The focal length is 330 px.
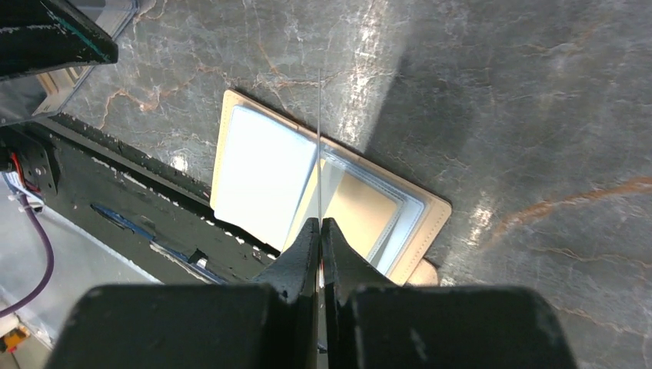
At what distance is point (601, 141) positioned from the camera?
0.14 metres

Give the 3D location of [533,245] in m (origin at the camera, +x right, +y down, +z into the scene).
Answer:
(0.108, 0.031, 0.170)

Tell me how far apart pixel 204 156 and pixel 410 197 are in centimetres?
16.3

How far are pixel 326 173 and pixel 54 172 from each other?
35.5 cm

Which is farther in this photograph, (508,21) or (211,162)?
(211,162)

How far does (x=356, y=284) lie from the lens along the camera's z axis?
0.08 m

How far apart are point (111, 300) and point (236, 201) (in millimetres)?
218

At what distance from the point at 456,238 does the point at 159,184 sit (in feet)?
0.86

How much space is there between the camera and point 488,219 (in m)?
0.17

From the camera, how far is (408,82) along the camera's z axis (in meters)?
0.17

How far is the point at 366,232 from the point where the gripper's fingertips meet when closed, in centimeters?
6.3

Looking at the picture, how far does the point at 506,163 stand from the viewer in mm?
161

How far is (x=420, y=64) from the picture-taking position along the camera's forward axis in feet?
0.53

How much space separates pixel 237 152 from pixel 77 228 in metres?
0.33

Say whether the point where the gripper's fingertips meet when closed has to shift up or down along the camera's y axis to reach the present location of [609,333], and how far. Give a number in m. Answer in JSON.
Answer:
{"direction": "down", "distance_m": 0.058}

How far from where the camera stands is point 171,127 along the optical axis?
26.5 cm

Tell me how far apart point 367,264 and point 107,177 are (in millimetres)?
343

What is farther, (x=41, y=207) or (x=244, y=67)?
(x=41, y=207)

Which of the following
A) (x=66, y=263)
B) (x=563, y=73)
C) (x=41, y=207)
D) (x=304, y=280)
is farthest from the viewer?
(x=66, y=263)

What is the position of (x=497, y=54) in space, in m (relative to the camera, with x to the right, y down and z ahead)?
(0.077, -0.058, 0.146)

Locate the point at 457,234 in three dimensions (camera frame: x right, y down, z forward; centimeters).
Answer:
(7.5, 2.7, 18.7)

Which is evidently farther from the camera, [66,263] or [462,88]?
[66,263]

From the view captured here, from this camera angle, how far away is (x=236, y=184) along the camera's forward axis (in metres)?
0.24

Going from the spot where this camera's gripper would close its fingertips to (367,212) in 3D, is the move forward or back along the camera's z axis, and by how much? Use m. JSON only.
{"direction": "forward", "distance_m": 0.053}

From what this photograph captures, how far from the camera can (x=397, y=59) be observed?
167 millimetres

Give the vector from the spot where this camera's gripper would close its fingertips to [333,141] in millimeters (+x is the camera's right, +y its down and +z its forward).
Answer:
(7, -44, 52)

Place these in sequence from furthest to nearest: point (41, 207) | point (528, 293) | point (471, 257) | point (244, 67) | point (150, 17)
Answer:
point (41, 207)
point (150, 17)
point (244, 67)
point (471, 257)
point (528, 293)
